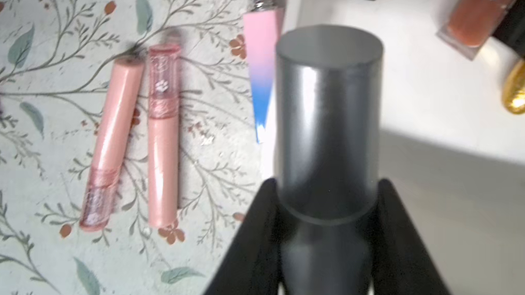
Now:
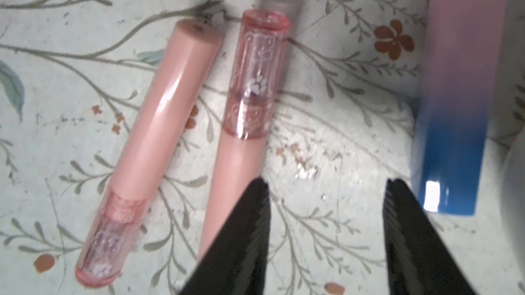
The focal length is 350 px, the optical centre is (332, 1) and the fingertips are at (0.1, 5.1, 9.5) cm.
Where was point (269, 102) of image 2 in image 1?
[174, 97]
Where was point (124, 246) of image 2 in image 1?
[104, 202]
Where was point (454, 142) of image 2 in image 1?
[259, 98]
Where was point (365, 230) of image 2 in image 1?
[249, 172]
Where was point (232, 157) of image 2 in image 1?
[155, 133]
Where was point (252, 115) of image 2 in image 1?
[162, 105]
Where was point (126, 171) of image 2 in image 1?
[99, 153]
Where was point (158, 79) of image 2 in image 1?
[109, 95]
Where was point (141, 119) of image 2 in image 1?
[103, 120]
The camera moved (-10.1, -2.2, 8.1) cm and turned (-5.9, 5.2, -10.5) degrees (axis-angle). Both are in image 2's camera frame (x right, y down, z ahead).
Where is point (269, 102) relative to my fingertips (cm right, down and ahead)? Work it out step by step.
Match in image 1: (174, 97)
Lens distortion: small
Corrected for the turn = (174, 97) rotated by (5.9, -5.2, 10.5) degrees = (125, 29)
Parallax in x = 125 - 269 = -144 px
Pixels from centre = 125 - 332 = -207 px
Depth = (focal length · move right - pixels from centre · move ahead) / parallax = (350 · (-10.1) - (-207) · 8.1) / (-144) = (-3535 - (-1676.7)) / (-144) = -1858.3 / (-144) = 12.9 cm
Right of the camera ≈ -2.3 cm
Down from the camera ≈ 3.5 cm
From the fingertips = (right, down, depth) - fingertips = (-2.3, 3.5, 12.9) - (0.1, 5.1, 9.5) = (-2.4, -1.6, 3.4) cm
Between the fingers? no
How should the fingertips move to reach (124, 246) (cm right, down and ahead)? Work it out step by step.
Match in image 1: (104, 202)
Lens distortion: small
Corrected for the turn = (104, 202) rotated by (5.9, -5.2, 10.5) degrees = (37, 121)
Parallax in y = 121 - 246 = -125 px
Pixels from centre = 121 - 1 = 120 px
Depth = (focal length · move down - pixels from centre · move ahead) / parallax = (350 · (-2.2) - 120 · 8.1) / (-125) = (-770 - 972) / (-125) = -1742 / (-125) = 13.9 cm
Right of the camera ≈ -8.3 cm
Down from the camera ≈ 9.1 cm
From the fingertips = (right, down, depth) - fingertips = (-8.3, 9.1, 13.9) - (0.1, 5.1, 9.5) = (-8.4, 4.0, 4.4) cm
Between the fingers? no
